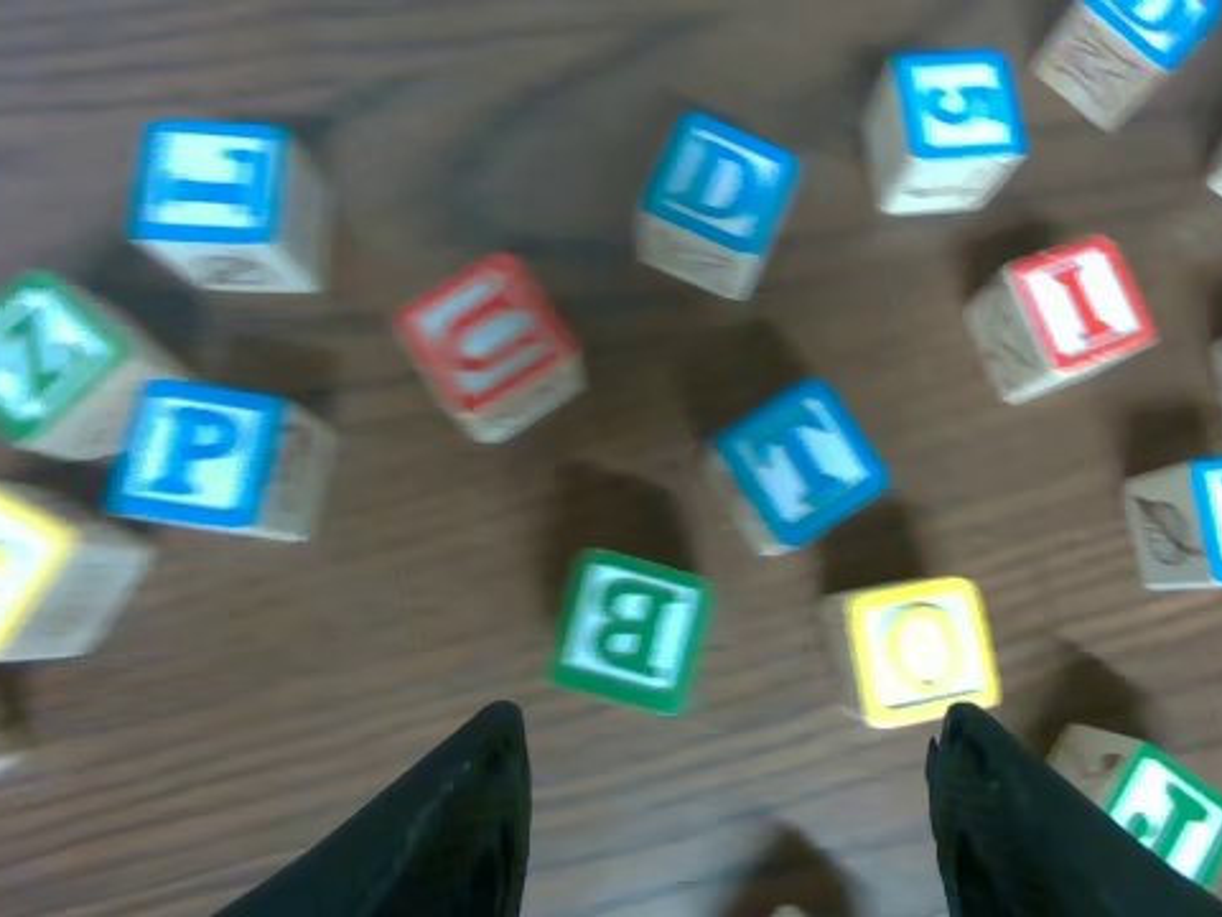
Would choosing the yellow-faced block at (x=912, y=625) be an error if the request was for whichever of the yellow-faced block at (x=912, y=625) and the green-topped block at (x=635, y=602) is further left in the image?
yes
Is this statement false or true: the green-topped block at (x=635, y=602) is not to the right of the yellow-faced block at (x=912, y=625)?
true
